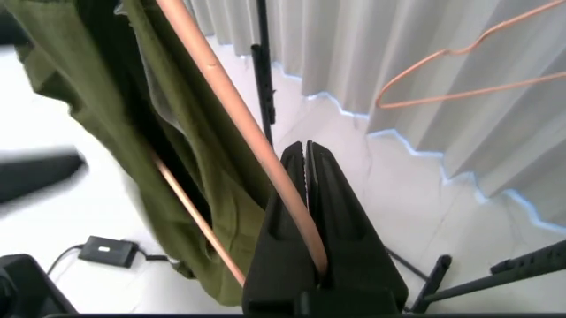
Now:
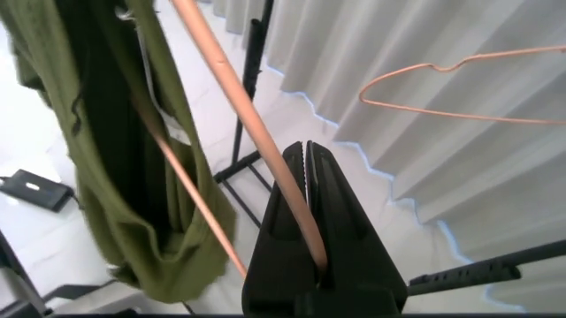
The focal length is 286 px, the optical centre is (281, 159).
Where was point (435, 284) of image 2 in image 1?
[522, 270]
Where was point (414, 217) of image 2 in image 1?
[477, 191]
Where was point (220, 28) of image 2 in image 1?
[228, 53]
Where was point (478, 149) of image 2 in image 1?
[532, 103]
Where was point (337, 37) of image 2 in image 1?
[343, 29]
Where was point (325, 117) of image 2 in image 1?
[354, 112]
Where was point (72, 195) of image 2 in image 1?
[137, 249]
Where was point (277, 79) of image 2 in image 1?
[296, 85]
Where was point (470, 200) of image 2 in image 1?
[538, 159]
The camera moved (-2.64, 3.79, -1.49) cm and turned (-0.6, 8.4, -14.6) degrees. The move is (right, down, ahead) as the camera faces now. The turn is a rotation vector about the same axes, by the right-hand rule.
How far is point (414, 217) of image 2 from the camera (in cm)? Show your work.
Same point in image 1: (477, 191)
Lens distortion: small
Corrected for the turn = (477, 191) rotated by (0.6, -8.4, 14.6) degrees = (408, 225)
Shift in y = 225 - 217 = 8 px, too small to triangulate
Depth by eye ≈ 137.8 cm
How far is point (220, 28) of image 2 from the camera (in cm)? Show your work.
Same point in image 1: (228, 53)
Lens distortion: small
Corrected for the turn = (228, 53) rotated by (0.6, -8.4, 14.6) degrees = (214, 30)
Shift in x = 214 - 220 = -6 px, too small to triangulate
Depth by eye ≈ 177.8 cm
